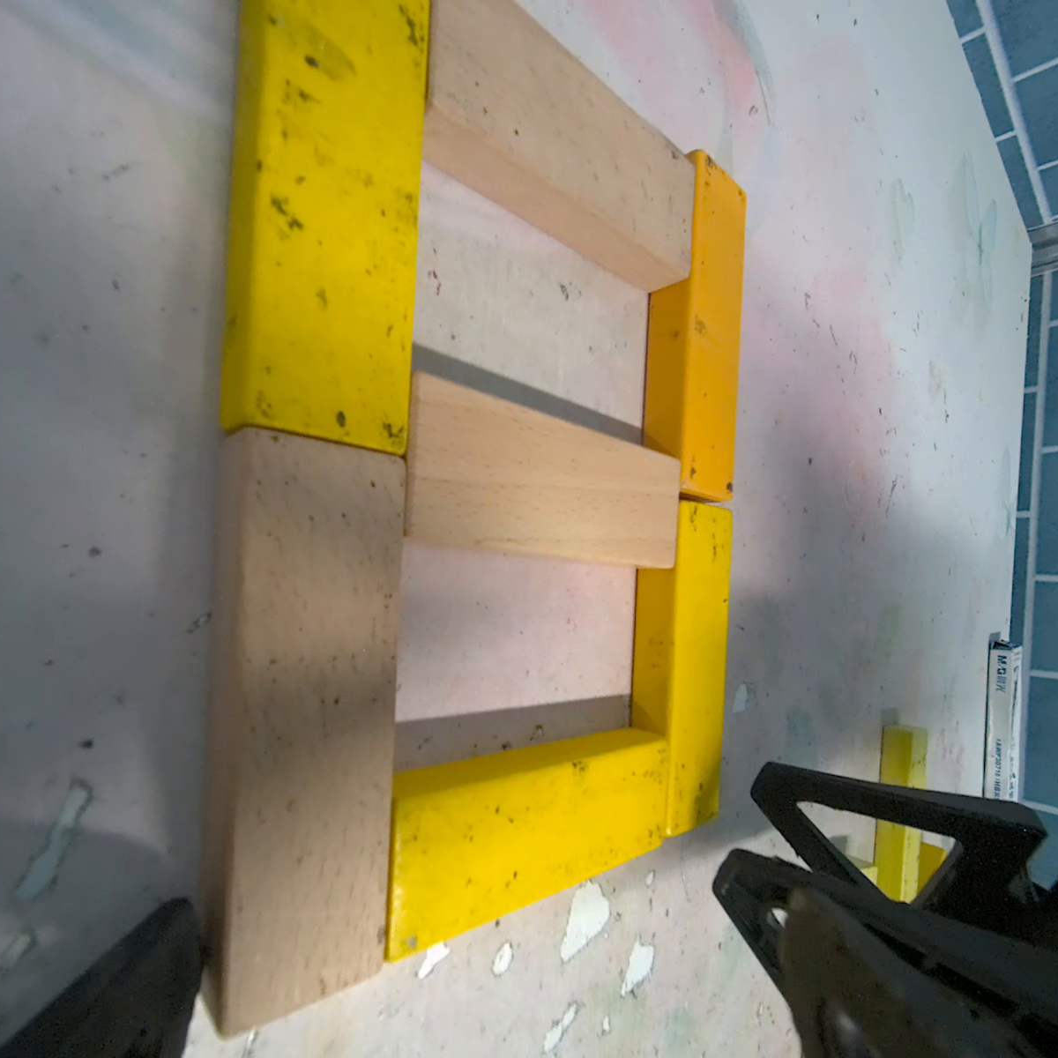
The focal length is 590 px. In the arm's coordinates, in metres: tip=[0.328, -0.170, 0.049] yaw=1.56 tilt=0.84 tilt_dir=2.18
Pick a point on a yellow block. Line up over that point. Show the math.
Yellow block: pixel (331, 78)
Where the gripper would land: (411, 851)
Error right in the picture ≈ -0.016 m
Error up in the picture ≈ 0.125 m
Picture right, in the arm's axes = (cos(yaw), sin(yaw)) = (cos(1.56), sin(1.56)) = (0.011, 1.000)
Picture up, in the arm's axes = (-sin(yaw), cos(yaw)) = (-1.000, 0.011)
Move = error right × picture right + error up × picture up = -0.016 × (0.011, 1.000) + 0.125 × (-1.000, 0.011) = (-0.125, -0.015) m
Goal = tip + move = (0.328, -0.170) + (-0.125, -0.015) = (0.203, -0.185) m
Length of the move = √((-0.125)² + (-0.015)²) = 0.126 m
Already lined up (within 0.02 m)? 0.126 ≥ 0.02, so no
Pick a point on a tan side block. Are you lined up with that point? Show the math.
Tan side block: pixel (308, 497)
Where the gripper would land: (411, 851)
Error right in the picture ≈ -0.021 m
Error up in the picture ≈ 0.061 m
Picture right, in the arm's axes = (cos(yaw), sin(yaw)) = (cos(1.56), sin(1.56)) = (0.011, 1.000)
Picture up, in the arm's axes = (-sin(yaw), cos(yaw)) = (-1.000, 0.011)
Move = error right × picture right + error up × picture up = -0.021 × (0.011, 1.000) + 0.061 × (-1.000, 0.011) = (-0.061, -0.020) m
Goal = tip + move = (0.328, -0.170) + (-0.061, -0.020) = (0.267, -0.190) m
Length of the move = √((-0.061)² + (-0.020)²) = 0.064 m
Lined up (within 0.02 m)? 0.064 ≥ 0.02, so no
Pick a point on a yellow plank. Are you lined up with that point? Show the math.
Yellow plank: pixel (678, 597)
Where the gripper would land: (411, 851)
Error right in the picture ≈ 0.090 m
Error up in the picture ≈ 0.040 m
Picture right, in the arm's axes = (cos(yaw), sin(yaw)) = (cos(1.56), sin(1.56)) = (0.011, 1.000)
Picture up, in the arm's axes = (-sin(yaw), cos(yaw)) = (-1.000, 0.011)
Move = error right × picture right + error up × picture up = 0.090 × (0.011, 1.000) + 0.040 × (-1.000, 0.011) = (-0.039, 0.090) m
Goal = tip + move = (0.328, -0.170) + (-0.039, 0.090) = (0.289, -0.080) m
Length of the move = √((-0.039)² + 0.090²) = 0.098 m
Lined up (within 0.02 m)? 0.098 ≥ 0.02, so no
